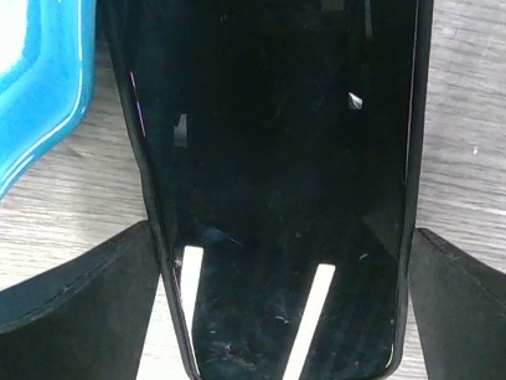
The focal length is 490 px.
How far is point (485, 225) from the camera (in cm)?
15.7
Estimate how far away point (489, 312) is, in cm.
8.6
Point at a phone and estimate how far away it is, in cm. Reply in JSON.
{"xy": [268, 29], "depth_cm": 11.6}
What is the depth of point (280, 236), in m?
0.14
